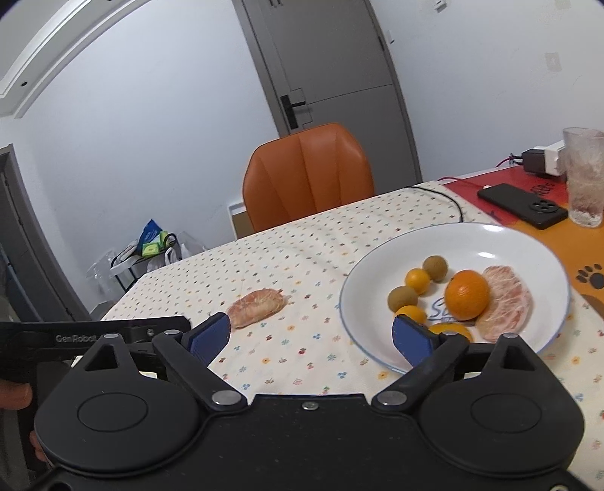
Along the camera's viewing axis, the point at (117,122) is 1591 millimetres out.
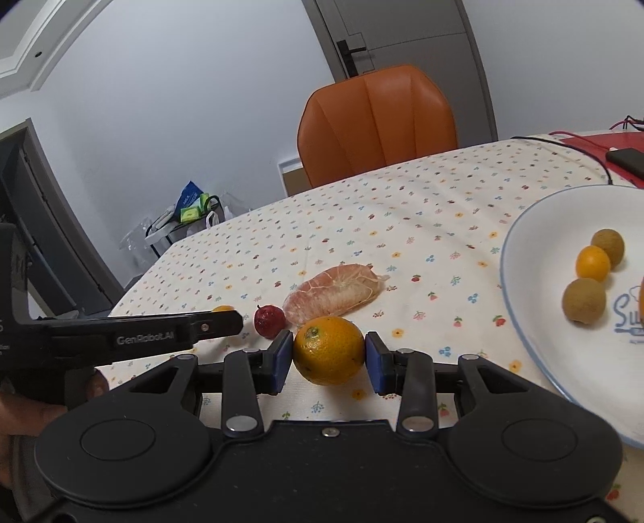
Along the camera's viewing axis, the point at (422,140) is 781 millimetres out.
